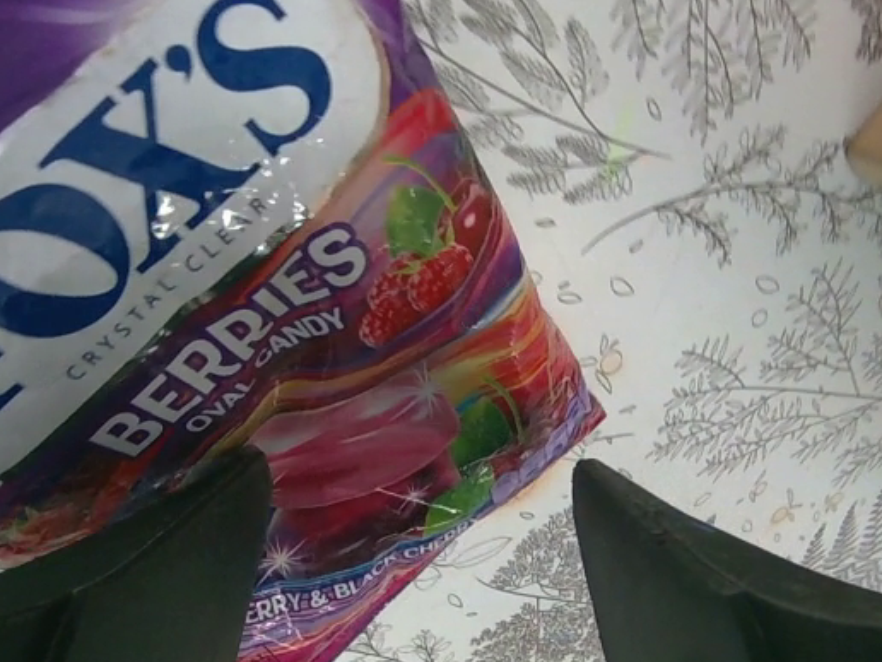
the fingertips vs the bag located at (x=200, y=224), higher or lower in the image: Lower.
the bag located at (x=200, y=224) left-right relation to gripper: Left.
